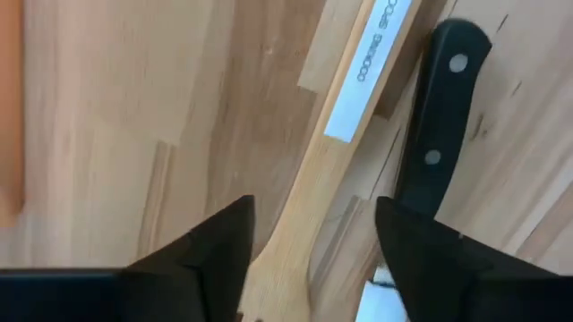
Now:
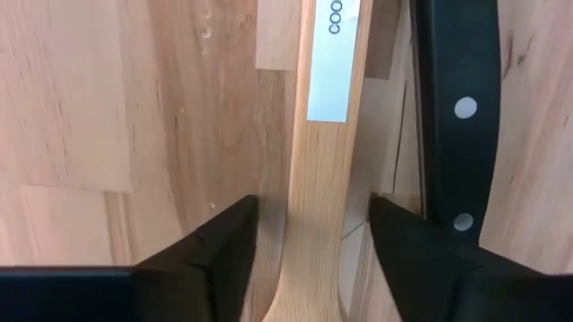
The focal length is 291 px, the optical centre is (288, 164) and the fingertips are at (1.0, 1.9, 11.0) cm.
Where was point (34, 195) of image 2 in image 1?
[102, 132]
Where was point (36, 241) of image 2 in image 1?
[93, 174]
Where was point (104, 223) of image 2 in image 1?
[151, 167]
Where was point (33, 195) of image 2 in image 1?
[102, 132]
